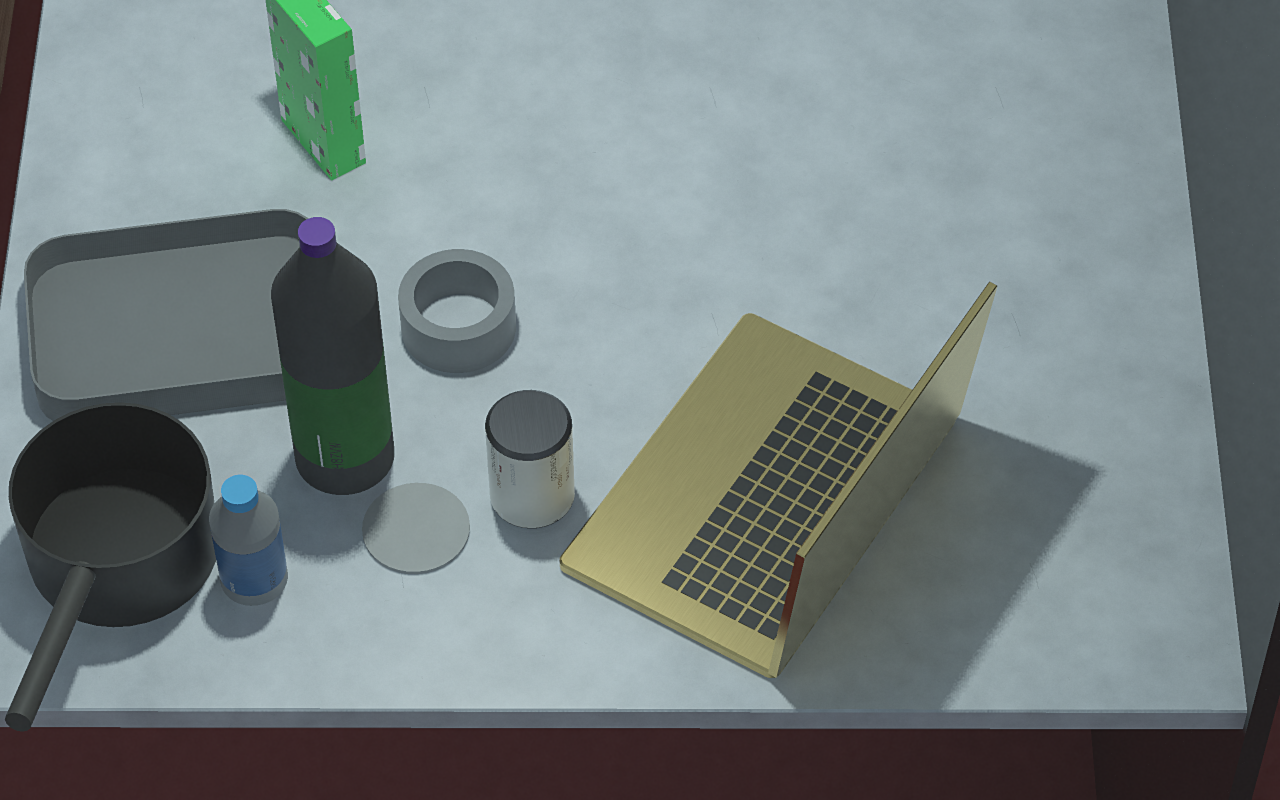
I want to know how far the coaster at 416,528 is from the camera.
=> 3.03m
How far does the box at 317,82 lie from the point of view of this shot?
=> 3.17m
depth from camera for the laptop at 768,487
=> 3.05m
